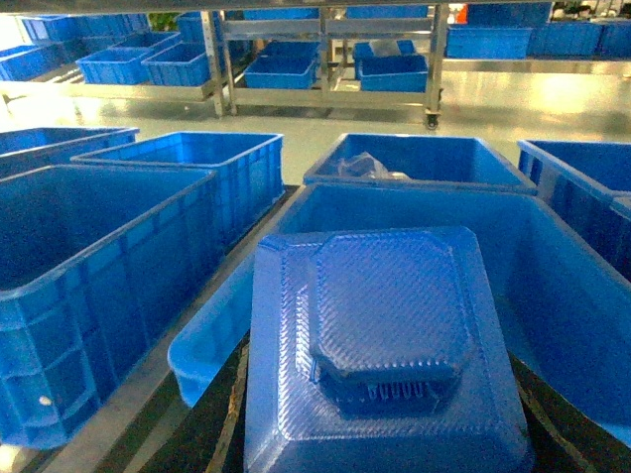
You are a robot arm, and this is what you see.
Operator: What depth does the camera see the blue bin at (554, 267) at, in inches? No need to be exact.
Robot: About 17 inches
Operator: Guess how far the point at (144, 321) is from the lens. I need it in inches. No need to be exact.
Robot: About 18 inches
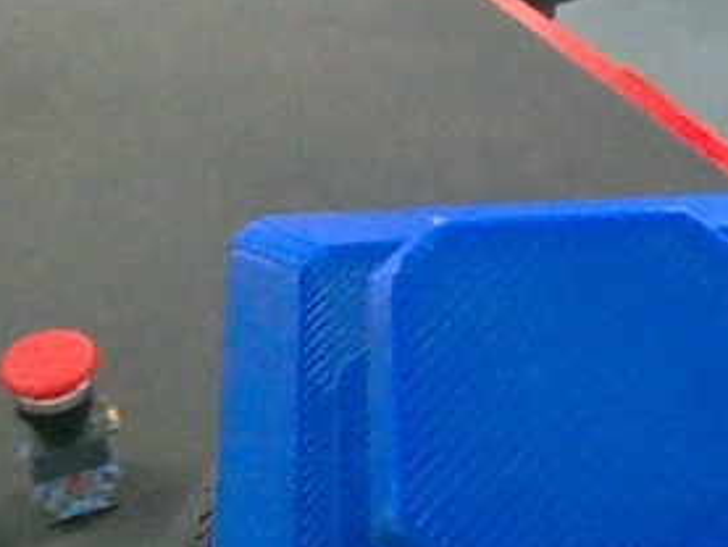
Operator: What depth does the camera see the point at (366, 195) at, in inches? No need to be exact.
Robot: About 28 inches
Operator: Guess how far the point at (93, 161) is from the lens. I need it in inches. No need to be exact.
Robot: About 30 inches
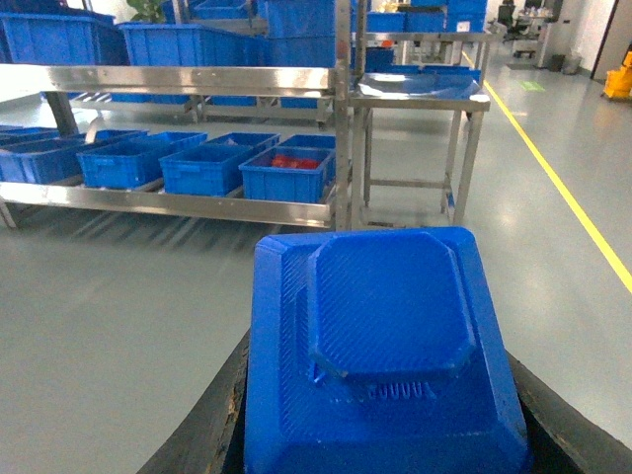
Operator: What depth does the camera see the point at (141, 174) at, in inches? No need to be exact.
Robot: About 78 inches
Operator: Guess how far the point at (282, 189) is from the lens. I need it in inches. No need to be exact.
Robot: About 69 inches
